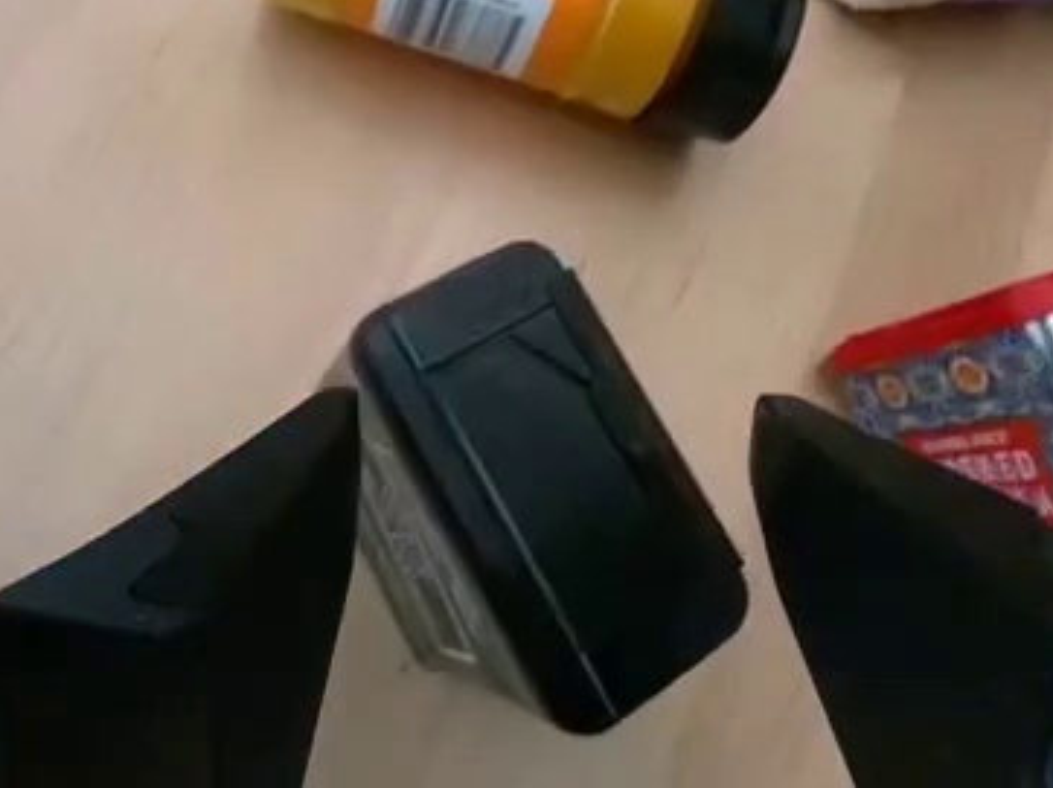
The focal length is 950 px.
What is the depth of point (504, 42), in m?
0.197
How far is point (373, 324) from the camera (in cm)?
12.4
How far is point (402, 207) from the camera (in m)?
0.211
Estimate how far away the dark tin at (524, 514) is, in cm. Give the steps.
Physical size: about 5.9 cm
Endpoints: (396, 297), (638, 708)
Apparent size = sqrt((638 - 396)^2 + (708 - 297)^2) = 477 px
Distance from the camera = focal length * physical size / apparent size = 950 * 5.9 / 477 = 11.8 cm
